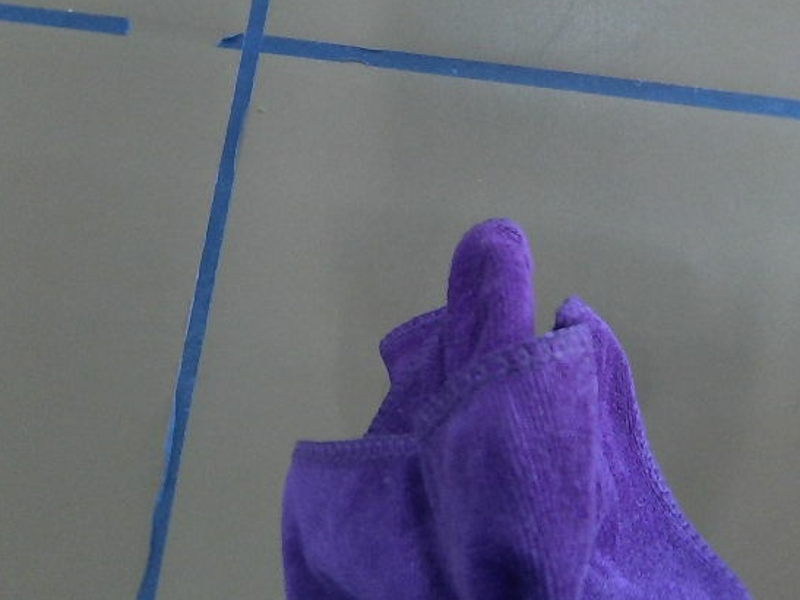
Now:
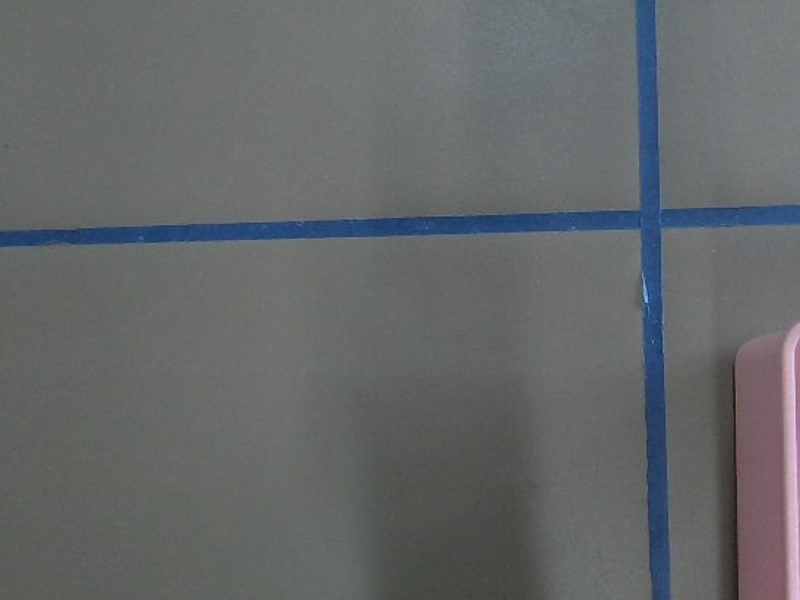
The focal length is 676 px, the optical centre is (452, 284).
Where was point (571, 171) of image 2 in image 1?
out of view
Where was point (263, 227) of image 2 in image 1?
[595, 80]
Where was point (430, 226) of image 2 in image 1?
[782, 107]
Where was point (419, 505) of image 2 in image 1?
[733, 398]
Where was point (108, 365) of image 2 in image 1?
[396, 201]
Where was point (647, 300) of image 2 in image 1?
out of view
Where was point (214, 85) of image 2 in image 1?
out of view
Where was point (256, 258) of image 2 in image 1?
[583, 111]
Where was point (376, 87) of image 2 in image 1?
out of view
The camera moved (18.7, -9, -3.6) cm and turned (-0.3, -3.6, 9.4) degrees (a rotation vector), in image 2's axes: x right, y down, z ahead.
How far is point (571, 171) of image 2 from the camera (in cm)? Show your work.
Same point in image 1: out of view, so can't triangulate
Depth ≈ 36.5 cm
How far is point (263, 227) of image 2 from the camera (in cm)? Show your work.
Same point in image 1: (595, 80)
Lens distortion: small
Without the rotation = (595, 80) rotated by (0.3, 3.6, -9.4) degrees = (604, 49)
Shift in x = 604 − 263 = 341 px
Pixels from centre = 604 − 452 = 152 px
Depth = (focal length × move right − pixels from centre × move ahead) ÷ shift = (676 × 18.7 − 152 × (-3.6)) ÷ 341 = (12641.2 − (-547.2)) ÷ 341 = 13188.4 ÷ 341 = 38.7 cm
